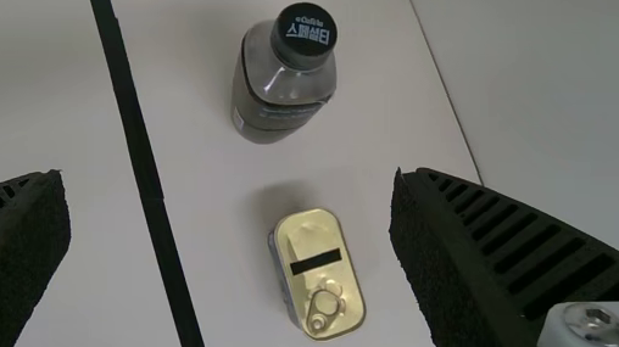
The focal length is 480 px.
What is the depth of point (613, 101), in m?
0.330
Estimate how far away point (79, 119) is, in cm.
42.2
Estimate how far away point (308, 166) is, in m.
0.447
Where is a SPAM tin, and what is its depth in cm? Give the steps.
Position in the image: (318, 281)
Endpoints: (297, 214), (336, 336)
Apparent size = √((336 - 297)² + (336 - 214)²) = 128 px
Physical size ≈ 9.9 cm
Depth = focal length · physical size / apparent size = 480 · 9.9 / 128 = 37.1 cm
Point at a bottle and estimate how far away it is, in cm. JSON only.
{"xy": [282, 85], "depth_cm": 32.2}
